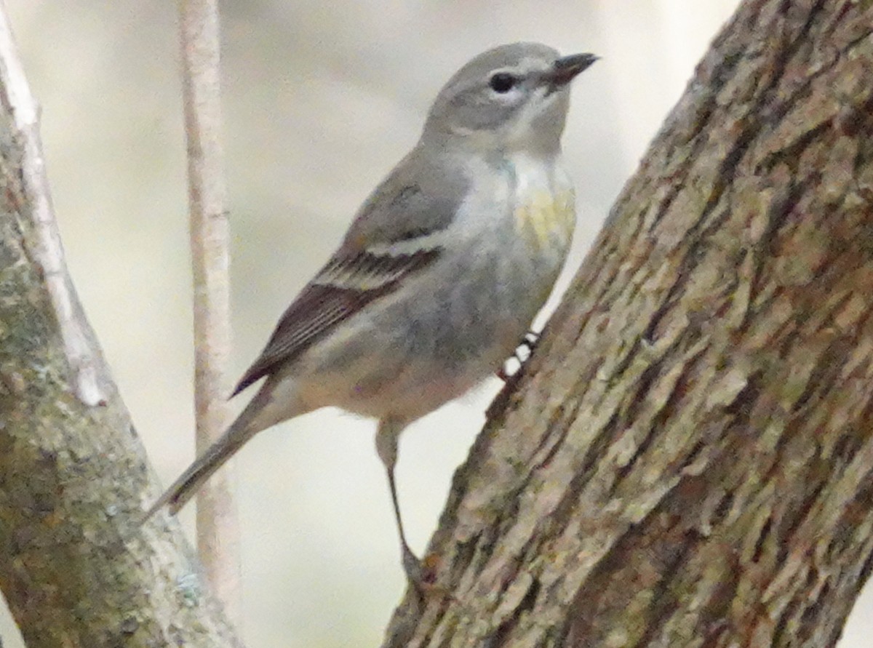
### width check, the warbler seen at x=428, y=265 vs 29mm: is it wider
yes

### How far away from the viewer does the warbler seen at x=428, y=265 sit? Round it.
It's 31cm away.

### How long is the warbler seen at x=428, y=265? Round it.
It comes to about 12cm.

